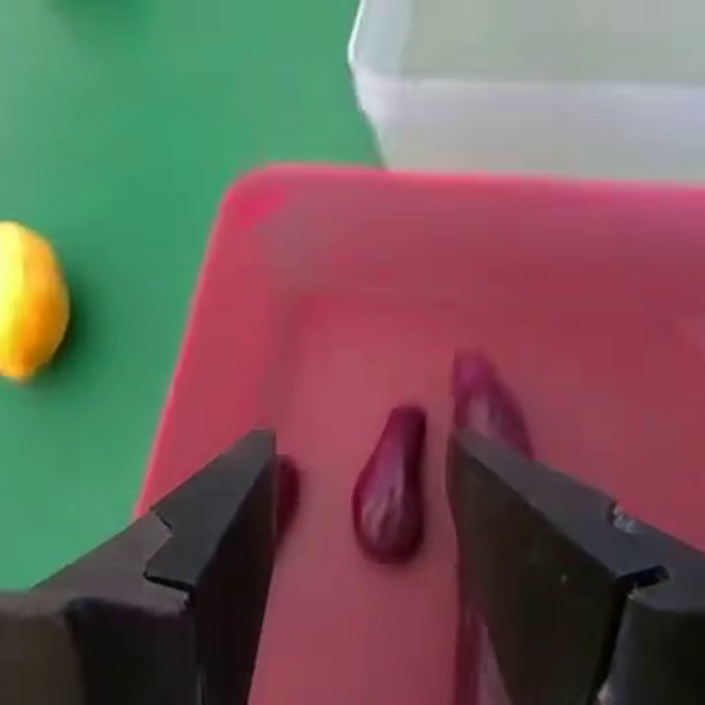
Q1. To carry something from the yellow lemon over to the eggplant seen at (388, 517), which direction in the camera image does the arm travel, right or left?
A1. right

Q2. Turn the image a quarter turn counterclockwise. Which of the yellow lemon or the eggplant would then be further right?
A2. the eggplant

Q3. Suppose another picture is butted against this photo's left edge. Is the yellow lemon nearer that shared border than the opposite edge?
A3. yes

